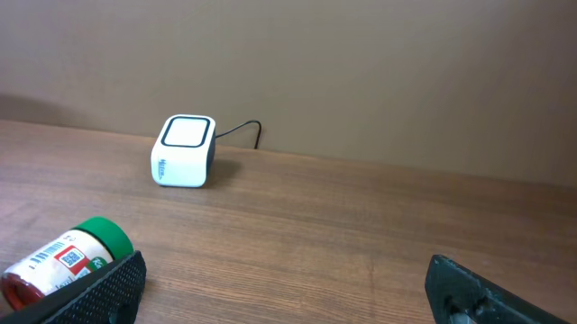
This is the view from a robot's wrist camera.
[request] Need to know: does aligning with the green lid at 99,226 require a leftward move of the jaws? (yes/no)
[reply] yes
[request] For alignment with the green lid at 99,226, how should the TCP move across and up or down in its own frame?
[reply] left 18.5 cm, then down 10.6 cm
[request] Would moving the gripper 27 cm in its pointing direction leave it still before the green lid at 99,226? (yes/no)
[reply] no
